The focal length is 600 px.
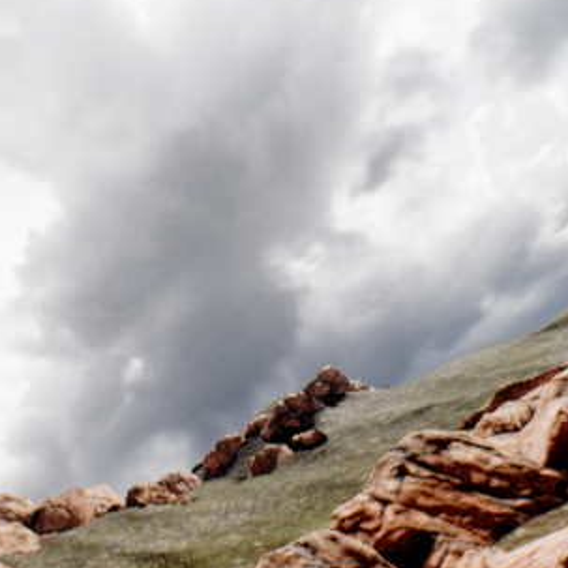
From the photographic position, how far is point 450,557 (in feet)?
130

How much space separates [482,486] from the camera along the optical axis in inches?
1780

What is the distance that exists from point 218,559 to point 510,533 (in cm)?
2751

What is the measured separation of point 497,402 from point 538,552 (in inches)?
1596

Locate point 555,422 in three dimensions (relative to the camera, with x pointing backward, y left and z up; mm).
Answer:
(-47373, -19151, -9892)

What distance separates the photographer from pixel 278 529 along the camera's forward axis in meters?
62.0

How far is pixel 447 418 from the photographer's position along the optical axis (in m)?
79.6

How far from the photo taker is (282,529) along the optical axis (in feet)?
202

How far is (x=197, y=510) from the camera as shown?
79.2m

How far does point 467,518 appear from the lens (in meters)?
43.4

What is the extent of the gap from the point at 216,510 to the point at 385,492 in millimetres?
37906

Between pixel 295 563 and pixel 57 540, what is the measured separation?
56340 millimetres

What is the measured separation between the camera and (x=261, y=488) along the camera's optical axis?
82157 mm

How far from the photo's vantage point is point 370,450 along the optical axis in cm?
7950

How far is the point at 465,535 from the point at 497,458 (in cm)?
746

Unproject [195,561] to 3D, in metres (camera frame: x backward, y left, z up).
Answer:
(-57.87, 8.87, -26.02)

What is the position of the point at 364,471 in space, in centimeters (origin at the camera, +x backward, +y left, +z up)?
(-7126, -832, -2099)
